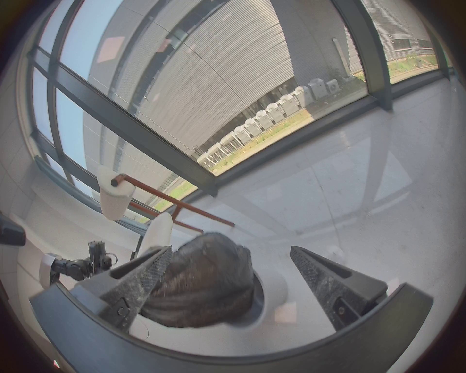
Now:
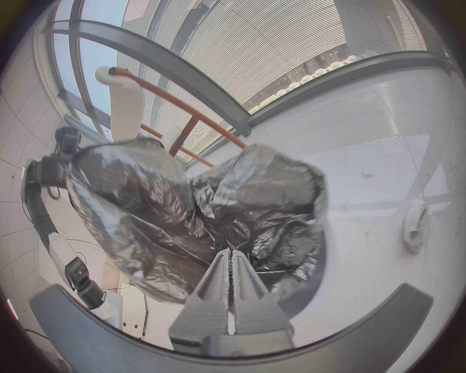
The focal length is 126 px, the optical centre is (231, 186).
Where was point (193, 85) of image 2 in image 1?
[169, 157]
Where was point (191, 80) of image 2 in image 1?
[166, 153]
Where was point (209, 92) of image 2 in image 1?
[182, 162]
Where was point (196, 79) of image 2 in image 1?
[170, 151]
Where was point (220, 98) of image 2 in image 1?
[191, 165]
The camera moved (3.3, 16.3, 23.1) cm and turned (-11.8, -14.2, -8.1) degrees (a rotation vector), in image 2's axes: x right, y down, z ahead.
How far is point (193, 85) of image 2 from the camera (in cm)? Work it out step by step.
Same point in image 1: (169, 157)
Lens distortion: too large to triangulate
Estimated depth ≈ 57.3 cm
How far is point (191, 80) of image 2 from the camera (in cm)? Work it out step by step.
Same point in image 1: (166, 153)
Lens distortion: too large to triangulate
Estimated depth ≈ 56.1 cm
